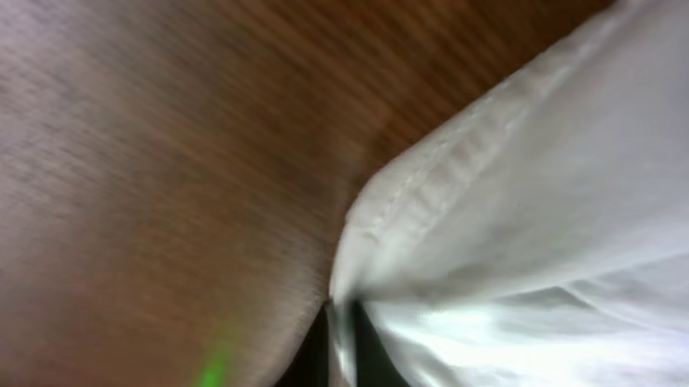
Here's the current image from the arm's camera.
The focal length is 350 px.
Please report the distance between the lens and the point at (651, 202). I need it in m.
That's 0.06 m.

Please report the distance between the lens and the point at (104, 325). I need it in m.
That's 0.12 m.

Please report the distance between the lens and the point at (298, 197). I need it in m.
That's 0.07 m.

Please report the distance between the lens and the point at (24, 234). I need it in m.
That's 0.09 m.

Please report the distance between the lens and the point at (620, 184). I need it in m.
That's 0.06 m.

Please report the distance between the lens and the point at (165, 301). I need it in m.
That's 0.10 m.

